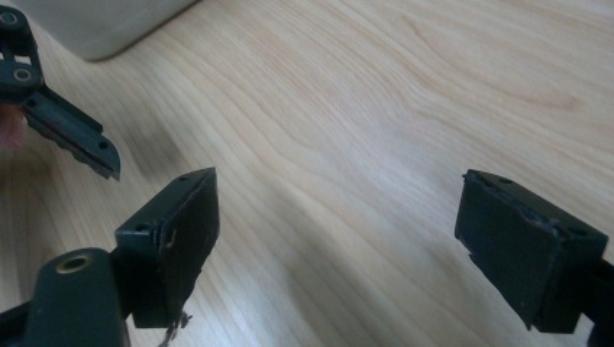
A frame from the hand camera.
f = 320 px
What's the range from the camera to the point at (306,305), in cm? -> 11.7
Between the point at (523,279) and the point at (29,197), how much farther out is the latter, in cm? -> 10.2
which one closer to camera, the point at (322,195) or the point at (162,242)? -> point at (162,242)
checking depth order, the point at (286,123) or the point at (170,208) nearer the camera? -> point at (170,208)
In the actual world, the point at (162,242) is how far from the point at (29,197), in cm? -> 16.4
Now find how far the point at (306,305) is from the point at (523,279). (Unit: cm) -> 7.2
